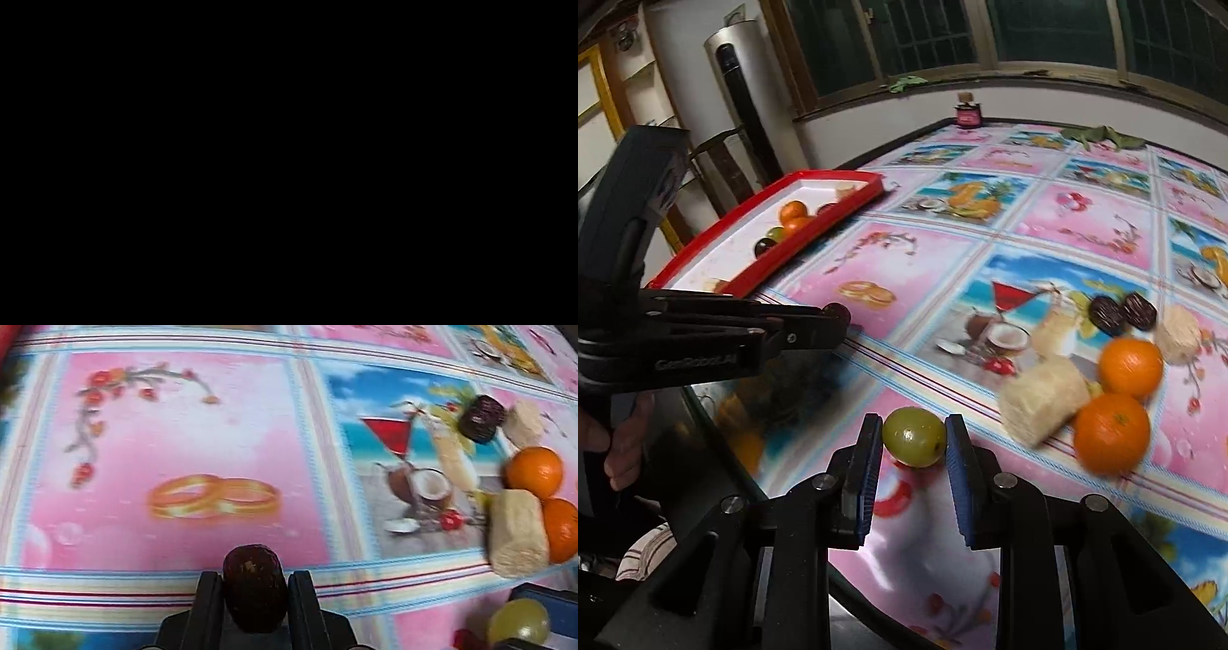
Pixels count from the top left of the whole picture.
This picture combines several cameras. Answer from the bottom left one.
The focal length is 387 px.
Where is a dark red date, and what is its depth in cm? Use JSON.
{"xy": [253, 596], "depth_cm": 11.7}
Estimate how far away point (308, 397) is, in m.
0.20
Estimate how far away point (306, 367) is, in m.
0.22
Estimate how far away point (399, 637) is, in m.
0.14
